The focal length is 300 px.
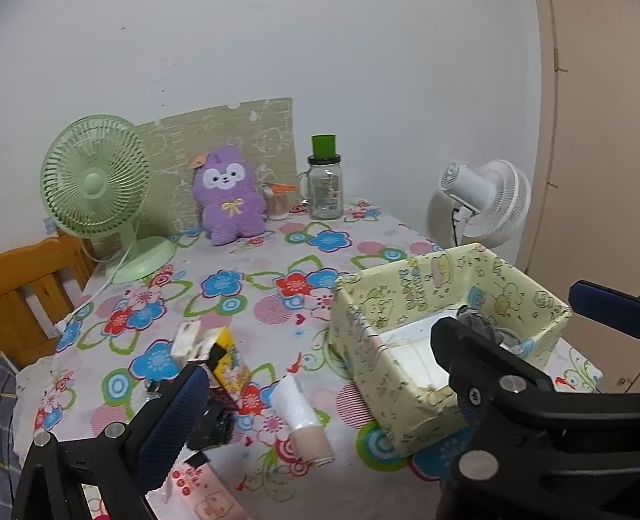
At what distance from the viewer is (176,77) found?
0.53 m

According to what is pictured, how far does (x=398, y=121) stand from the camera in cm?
77.6

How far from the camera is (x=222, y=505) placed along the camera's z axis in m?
0.17

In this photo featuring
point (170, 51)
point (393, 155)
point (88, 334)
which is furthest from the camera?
point (393, 155)

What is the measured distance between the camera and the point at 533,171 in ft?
3.52

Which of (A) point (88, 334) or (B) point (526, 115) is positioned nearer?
(A) point (88, 334)

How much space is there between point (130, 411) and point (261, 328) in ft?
0.65

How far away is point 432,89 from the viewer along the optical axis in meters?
0.76

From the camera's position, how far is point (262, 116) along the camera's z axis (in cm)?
64.8

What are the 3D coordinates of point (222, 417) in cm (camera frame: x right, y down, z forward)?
(-8.6, 13.5, 22.4)

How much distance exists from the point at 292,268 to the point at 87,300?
1.381 feet

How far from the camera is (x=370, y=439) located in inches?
9.12

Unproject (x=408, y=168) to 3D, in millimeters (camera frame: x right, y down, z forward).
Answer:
(266, -280, 857)

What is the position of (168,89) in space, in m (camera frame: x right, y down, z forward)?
(-0.340, -0.389, 0.534)

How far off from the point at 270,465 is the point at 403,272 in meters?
0.23

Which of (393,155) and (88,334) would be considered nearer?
(88,334)

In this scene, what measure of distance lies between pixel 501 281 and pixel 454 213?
566 millimetres

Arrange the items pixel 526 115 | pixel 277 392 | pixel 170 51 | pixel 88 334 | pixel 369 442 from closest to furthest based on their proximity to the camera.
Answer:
pixel 369 442
pixel 277 392
pixel 88 334
pixel 170 51
pixel 526 115

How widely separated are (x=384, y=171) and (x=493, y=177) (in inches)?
13.28

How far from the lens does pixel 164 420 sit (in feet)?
0.24

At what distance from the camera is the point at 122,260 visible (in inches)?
19.88

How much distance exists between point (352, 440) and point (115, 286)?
517mm

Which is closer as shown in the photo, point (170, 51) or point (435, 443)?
point (435, 443)
